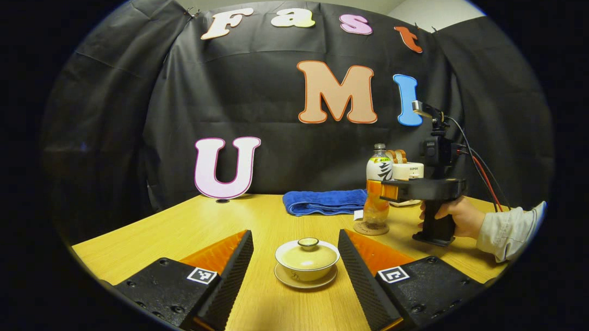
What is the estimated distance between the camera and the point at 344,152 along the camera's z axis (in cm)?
70.6

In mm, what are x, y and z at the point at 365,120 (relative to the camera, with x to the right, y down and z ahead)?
(305, -215, 684)

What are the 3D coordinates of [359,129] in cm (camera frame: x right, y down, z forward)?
(27.9, -17.4, 69.0)

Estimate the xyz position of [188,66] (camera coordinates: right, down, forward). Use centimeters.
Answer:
(-54.9, -57.1, 63.7)

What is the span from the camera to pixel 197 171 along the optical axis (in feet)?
2.209

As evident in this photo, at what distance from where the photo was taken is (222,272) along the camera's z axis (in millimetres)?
80

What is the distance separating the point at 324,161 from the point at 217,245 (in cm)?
63.7

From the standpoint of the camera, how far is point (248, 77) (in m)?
0.678

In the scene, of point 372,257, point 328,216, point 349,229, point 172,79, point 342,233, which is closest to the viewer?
point 372,257

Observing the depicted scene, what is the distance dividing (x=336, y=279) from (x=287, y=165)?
1.871ft

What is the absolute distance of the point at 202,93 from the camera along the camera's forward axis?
682 mm

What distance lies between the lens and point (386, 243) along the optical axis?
0.280m

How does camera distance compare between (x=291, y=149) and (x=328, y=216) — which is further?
(x=291, y=149)

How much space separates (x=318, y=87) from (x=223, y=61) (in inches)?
19.70

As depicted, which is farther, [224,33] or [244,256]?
[224,33]

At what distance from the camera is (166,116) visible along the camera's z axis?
591mm

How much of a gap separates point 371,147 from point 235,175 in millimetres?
609

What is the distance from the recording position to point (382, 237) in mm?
309

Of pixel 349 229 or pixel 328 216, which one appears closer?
pixel 349 229

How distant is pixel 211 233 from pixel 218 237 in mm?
25

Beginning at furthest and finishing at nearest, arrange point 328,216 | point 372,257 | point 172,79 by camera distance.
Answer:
point 172,79 > point 328,216 > point 372,257

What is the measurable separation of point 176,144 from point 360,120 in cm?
81.8

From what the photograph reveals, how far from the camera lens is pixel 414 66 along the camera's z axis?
63.6cm
